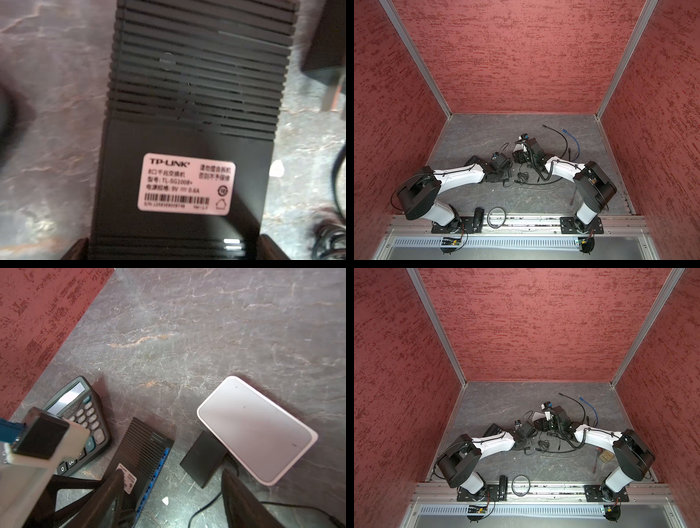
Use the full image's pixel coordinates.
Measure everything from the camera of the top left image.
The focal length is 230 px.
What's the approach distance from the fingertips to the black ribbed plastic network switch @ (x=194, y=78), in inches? 0.6 in.
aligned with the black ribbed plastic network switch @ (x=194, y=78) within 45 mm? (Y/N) N.
